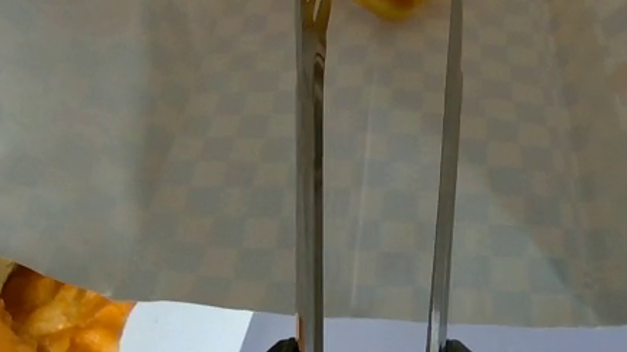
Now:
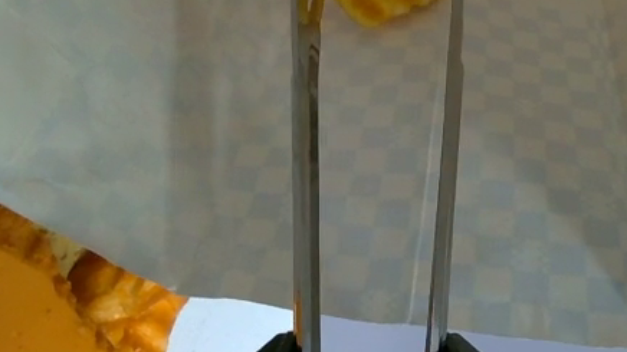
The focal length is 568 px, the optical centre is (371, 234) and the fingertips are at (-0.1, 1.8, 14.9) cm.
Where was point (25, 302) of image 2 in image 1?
out of view
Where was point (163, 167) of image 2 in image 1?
[92, 168]
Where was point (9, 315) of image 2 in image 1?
out of view
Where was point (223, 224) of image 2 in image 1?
[158, 225]
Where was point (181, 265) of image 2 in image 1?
[115, 268]
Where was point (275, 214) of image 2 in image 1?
[212, 211]
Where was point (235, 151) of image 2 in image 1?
[168, 148]
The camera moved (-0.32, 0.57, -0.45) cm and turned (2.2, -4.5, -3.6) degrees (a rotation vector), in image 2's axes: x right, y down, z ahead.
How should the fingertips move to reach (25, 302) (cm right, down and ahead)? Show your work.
Match in image 1: out of view, so can't triangulate
Estimated depth ≈ 21.6 cm
Right of the camera = (x - centre x) * depth / focal length = (25 - 371) * 21.6 / 568 = -13.2 cm
Down from the camera = (y - centre y) * depth / focal length = (302 - 234) * 21.6 / 568 = 2.6 cm
From the fingertips = (right, down, depth) - fingertips = (-13.2, 2.6, 21.6) - (-0.1, 1.8, 14.9) = (-13.1, 0.8, 6.7) cm
If I closed now, would that point be between the fingertips? no
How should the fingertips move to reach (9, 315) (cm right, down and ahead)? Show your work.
Match in image 1: out of view, so can't triangulate
Estimated depth ≈ 21.6 cm
Right of the camera ≈ -14.0 cm
Down from the camera ≈ 3.1 cm
From the fingertips = (right, down, depth) - fingertips = (-14.0, 3.1, 21.6) - (-0.1, 1.8, 14.9) = (-13.9, 1.3, 6.7) cm
If I closed now, would that point be between the fingertips? no
